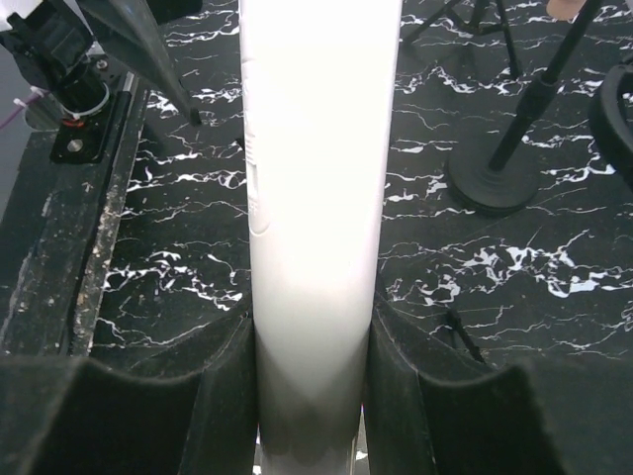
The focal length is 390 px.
**What's the camera depth reading for the spot at <461, 82>? No need to be exact.**
53cm

**Depth estimate for the spot at <466, 195>, please. No need to be exact.**
44cm

**Check whether the distance from the camera to the spot at <596, 329> exceeds 70cm. Reply YES or NO.**
NO

